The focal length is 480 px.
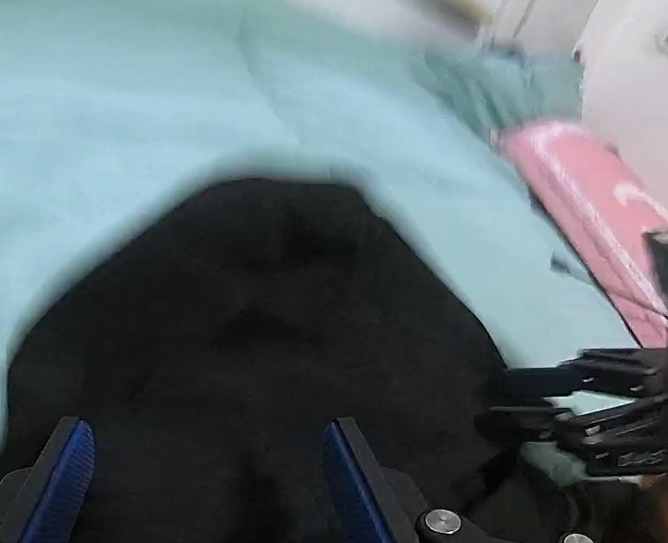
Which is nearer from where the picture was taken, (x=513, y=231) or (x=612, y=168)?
(x=513, y=231)

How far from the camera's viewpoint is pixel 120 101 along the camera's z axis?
321 mm

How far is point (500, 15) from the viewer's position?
919 millimetres

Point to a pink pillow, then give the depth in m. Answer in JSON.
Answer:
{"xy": [592, 202], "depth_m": 0.697}

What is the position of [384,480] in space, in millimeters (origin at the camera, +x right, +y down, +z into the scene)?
(11, 40, 91)

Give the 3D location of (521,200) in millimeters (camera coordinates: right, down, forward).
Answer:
(277, -103, 680)

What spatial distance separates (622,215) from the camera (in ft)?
2.238

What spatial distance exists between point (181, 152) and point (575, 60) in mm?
829

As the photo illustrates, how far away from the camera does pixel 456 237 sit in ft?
1.482

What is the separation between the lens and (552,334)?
1.402 ft

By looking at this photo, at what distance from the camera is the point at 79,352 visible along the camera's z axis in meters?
0.169

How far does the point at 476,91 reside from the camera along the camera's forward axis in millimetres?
781

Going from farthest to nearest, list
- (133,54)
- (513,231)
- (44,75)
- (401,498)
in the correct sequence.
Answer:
1. (513,231)
2. (133,54)
3. (44,75)
4. (401,498)

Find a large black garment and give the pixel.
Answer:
(262, 328)

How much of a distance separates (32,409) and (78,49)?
1.062 feet

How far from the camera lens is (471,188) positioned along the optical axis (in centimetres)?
58.4

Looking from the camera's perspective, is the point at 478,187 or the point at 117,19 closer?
the point at 117,19

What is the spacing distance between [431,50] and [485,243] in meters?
0.483

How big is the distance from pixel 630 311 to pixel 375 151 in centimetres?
43.5
